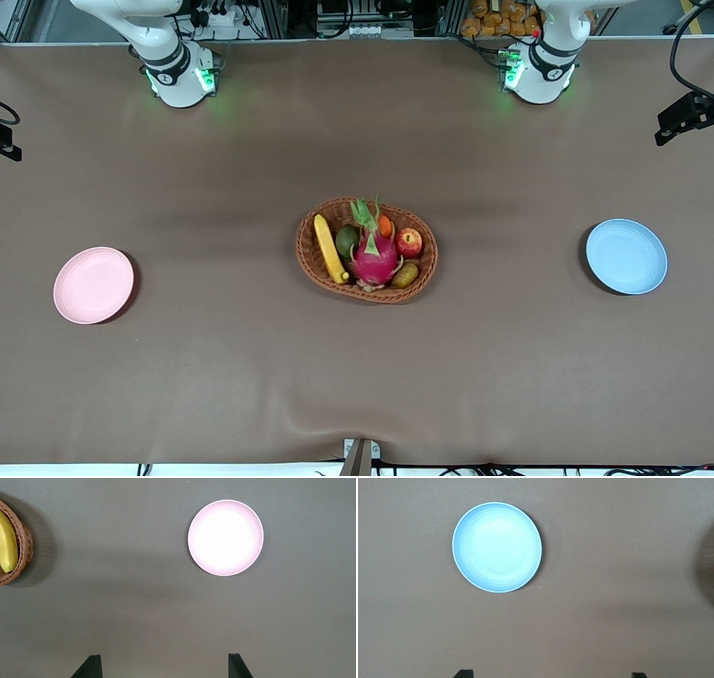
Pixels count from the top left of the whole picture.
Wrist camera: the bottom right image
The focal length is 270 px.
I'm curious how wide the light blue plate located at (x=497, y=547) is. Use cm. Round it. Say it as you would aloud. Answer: Twenty centimetres.
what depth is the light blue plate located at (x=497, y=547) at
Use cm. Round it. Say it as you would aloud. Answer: Sixty-one centimetres.
